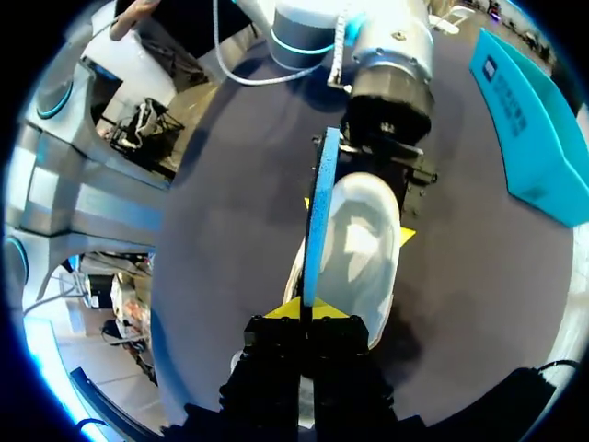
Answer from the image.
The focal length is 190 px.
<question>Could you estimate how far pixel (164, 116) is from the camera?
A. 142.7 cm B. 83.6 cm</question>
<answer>A. 142.7 cm</answer>
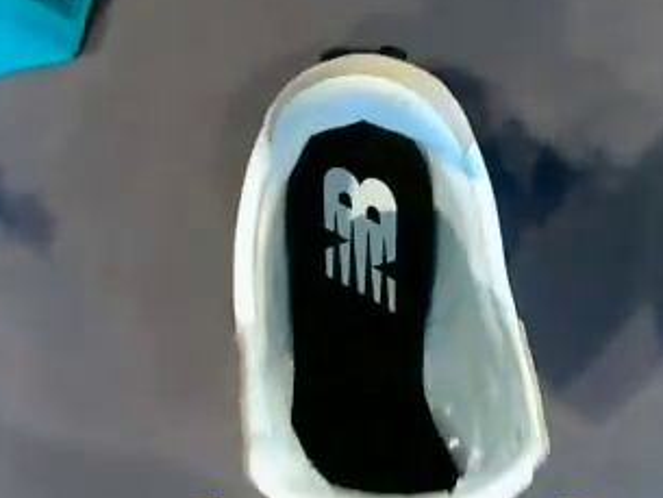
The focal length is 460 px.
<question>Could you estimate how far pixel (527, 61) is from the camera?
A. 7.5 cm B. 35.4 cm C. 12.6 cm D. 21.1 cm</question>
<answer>D. 21.1 cm</answer>
